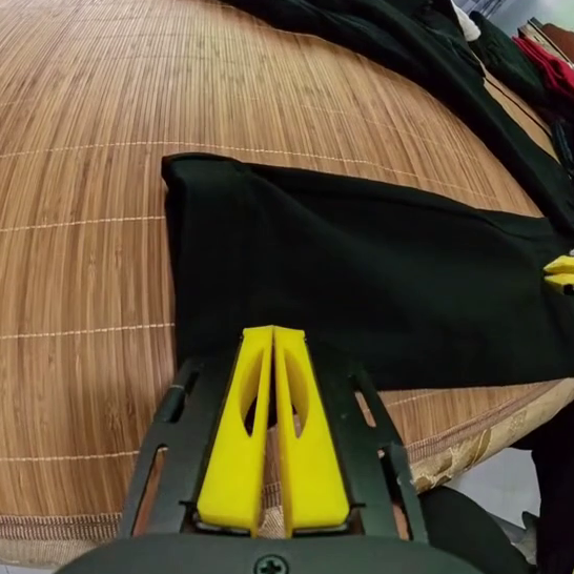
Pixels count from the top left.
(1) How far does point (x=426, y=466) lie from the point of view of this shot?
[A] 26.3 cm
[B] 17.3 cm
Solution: A
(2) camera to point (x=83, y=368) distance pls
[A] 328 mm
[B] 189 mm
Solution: B
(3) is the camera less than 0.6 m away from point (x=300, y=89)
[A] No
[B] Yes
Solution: B
